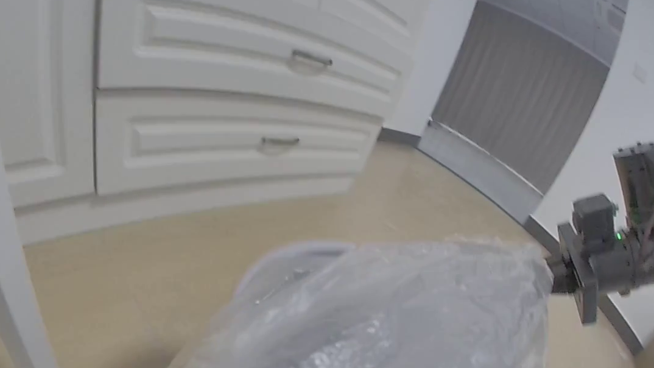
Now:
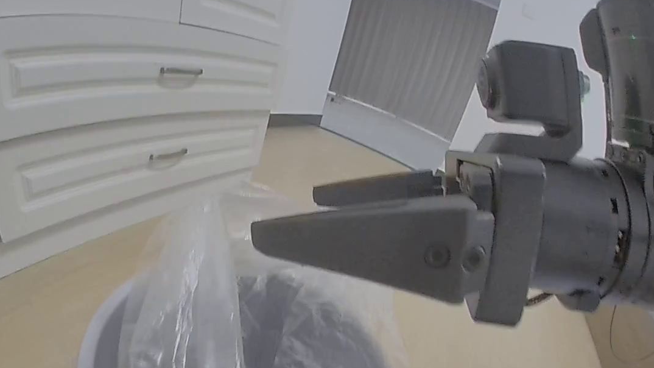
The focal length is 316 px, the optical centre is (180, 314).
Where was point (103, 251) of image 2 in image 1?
[196, 227]
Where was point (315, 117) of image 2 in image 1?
[414, 139]
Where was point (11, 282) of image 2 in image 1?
[97, 238]
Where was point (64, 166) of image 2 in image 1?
[177, 128]
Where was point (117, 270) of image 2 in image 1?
[209, 249]
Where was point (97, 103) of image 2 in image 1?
[224, 70]
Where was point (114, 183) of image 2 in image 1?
[222, 159]
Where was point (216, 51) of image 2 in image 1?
[347, 45]
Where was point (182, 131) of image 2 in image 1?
[299, 121]
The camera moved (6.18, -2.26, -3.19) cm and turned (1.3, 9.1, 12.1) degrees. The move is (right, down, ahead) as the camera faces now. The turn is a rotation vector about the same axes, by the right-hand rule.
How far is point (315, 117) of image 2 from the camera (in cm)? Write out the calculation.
In image 1: (414, 139)
Lens distortion: too large to triangulate
Estimated depth ≈ 205.1 cm
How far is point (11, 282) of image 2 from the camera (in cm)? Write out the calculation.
In image 1: (97, 238)
Lens distortion: too large to triangulate
Estimated depth ≈ 57.6 cm
